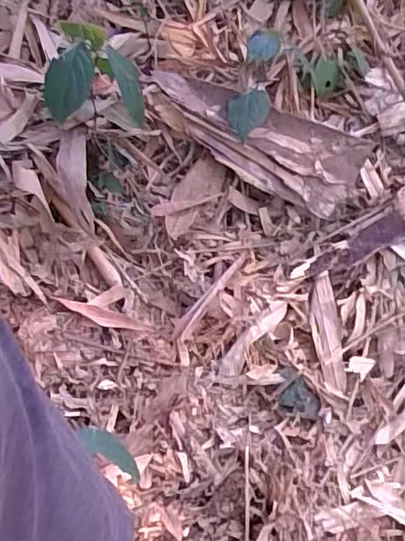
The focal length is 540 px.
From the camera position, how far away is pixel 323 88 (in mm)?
998

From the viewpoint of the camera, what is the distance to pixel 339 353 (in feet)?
2.598

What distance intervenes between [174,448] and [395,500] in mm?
289

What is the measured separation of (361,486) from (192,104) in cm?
60.1

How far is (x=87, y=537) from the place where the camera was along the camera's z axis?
25.2 cm

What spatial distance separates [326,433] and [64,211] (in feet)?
1.586

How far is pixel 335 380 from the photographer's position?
0.793 metres

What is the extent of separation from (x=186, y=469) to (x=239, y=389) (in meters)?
0.149

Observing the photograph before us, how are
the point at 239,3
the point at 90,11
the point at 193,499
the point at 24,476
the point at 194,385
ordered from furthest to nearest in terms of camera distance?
the point at 239,3
the point at 90,11
the point at 194,385
the point at 193,499
the point at 24,476

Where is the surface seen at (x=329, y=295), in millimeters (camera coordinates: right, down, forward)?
(190, 37, 825)

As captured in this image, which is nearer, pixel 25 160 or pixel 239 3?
pixel 25 160

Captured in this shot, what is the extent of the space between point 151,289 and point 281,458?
0.986 feet

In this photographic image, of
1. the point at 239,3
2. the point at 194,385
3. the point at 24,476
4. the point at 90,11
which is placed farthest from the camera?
the point at 239,3

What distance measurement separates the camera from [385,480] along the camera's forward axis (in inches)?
28.87

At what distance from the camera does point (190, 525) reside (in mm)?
685

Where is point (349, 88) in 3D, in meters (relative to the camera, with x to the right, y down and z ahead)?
(0.286, -0.354, 1.048)

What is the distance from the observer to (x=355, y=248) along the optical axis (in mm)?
827

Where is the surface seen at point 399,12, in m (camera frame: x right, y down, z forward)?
(0.416, -0.543, 1.132)

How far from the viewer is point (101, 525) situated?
263 millimetres

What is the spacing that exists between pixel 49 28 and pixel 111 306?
18.77 inches

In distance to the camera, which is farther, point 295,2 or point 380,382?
point 295,2

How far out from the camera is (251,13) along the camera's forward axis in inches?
41.12

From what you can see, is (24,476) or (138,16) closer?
(24,476)
